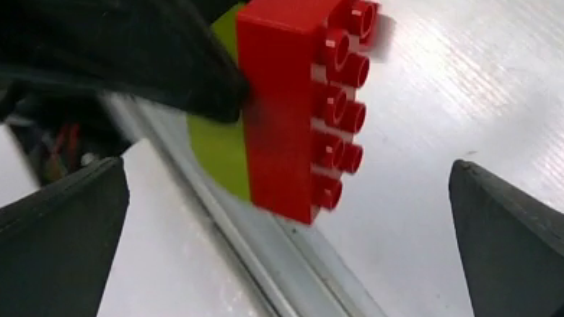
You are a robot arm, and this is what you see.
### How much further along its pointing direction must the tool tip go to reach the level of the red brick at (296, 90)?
0.5 centimetres.

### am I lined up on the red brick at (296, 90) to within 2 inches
Yep.

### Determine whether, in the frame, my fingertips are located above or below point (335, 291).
Above.

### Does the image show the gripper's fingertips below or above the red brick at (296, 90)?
Below.

